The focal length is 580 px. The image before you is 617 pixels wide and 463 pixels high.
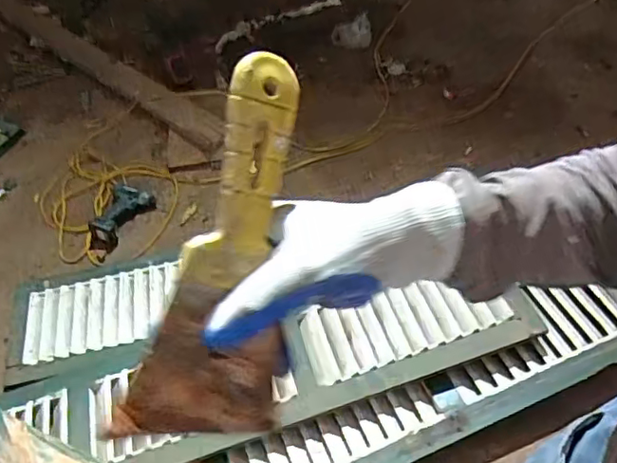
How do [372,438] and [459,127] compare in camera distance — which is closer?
[372,438]

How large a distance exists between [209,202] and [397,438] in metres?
0.907

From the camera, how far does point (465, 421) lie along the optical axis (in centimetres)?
125.9

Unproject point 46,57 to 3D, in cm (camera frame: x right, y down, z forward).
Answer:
(-101.0, -67.3, 224.8)

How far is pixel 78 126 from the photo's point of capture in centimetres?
201.5

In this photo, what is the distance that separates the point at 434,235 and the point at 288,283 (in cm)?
9.2

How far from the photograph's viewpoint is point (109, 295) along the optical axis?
5.144 ft

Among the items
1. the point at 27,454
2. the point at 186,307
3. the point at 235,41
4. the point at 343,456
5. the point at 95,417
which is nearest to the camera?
the point at 186,307

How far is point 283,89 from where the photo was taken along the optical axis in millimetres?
300

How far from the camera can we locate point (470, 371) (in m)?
1.300

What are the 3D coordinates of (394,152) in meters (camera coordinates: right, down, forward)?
(0.274, -0.253, 1.855)

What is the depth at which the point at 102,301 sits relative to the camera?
5.122ft

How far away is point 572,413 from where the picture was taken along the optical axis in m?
1.252

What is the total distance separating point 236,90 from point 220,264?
8.7 cm

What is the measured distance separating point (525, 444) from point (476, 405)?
0.464 ft

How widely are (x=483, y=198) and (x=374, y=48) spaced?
212.8cm

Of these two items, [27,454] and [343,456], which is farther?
[343,456]

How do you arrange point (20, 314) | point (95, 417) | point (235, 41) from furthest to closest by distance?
1. point (235, 41)
2. point (20, 314)
3. point (95, 417)

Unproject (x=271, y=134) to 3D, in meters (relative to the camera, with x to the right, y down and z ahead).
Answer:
(-0.019, -0.050, 0.298)

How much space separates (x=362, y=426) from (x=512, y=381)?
0.348 meters

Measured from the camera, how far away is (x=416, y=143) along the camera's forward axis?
186.2 centimetres

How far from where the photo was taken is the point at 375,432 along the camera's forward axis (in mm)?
1272

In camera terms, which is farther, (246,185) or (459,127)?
(459,127)
